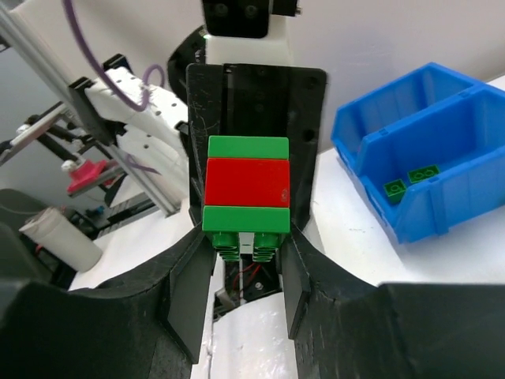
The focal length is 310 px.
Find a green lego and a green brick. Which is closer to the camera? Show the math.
Green lego: at (395, 189), depth ~ 53.4 cm
Green brick: at (223, 146), depth ~ 11.9 cm
Comparison: 11.9 < 53.4
Closer to the camera: green brick
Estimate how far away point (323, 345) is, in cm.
5.9
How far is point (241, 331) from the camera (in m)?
0.485
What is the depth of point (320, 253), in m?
0.100
